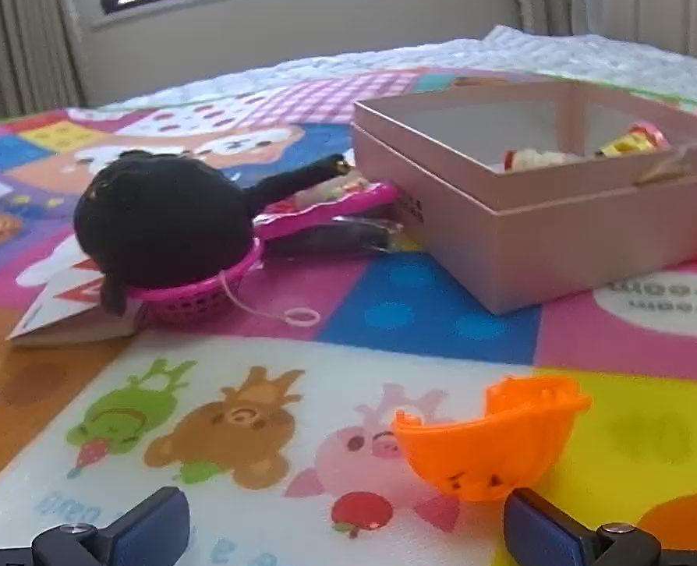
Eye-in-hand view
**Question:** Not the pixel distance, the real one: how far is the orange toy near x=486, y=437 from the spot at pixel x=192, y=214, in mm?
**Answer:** 172 millimetres

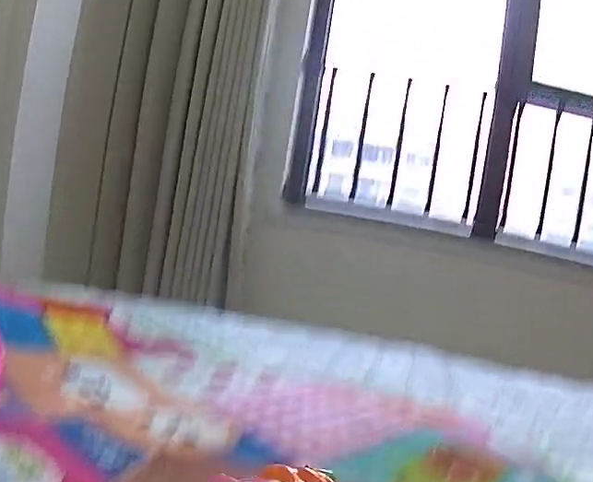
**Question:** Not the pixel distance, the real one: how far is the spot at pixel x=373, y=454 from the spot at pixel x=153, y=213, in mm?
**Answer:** 1696 millimetres

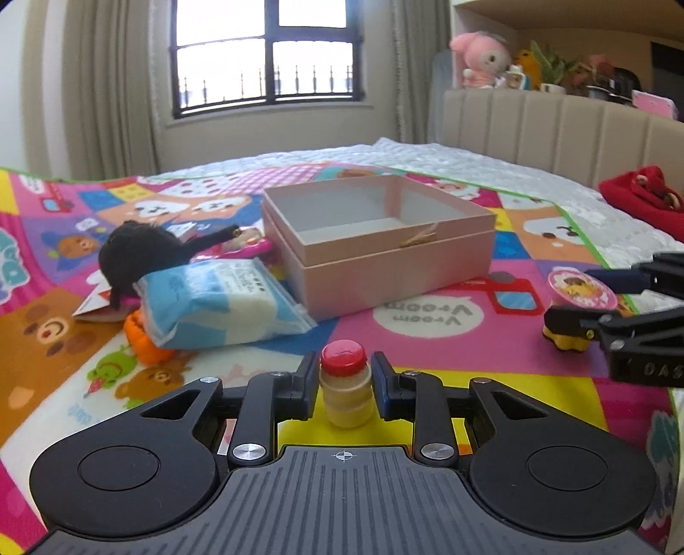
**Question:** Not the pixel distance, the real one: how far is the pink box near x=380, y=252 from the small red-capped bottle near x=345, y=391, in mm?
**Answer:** 134 millimetres

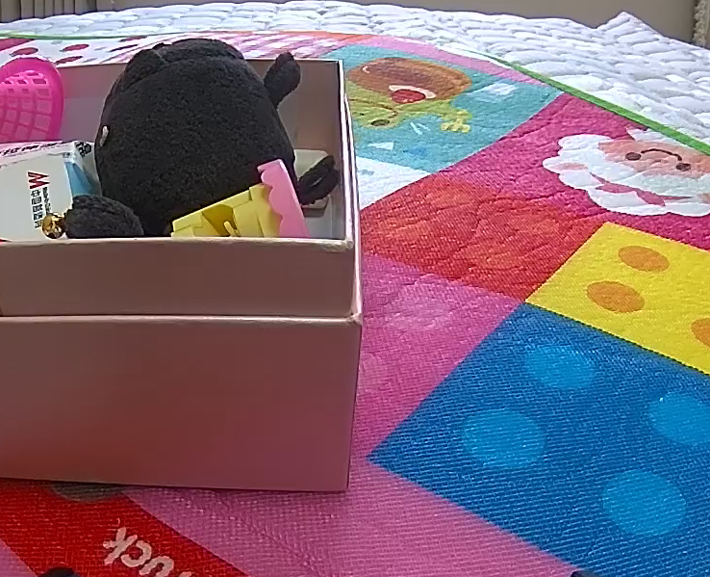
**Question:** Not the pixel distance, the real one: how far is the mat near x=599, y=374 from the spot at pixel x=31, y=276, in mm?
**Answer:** 163 millimetres

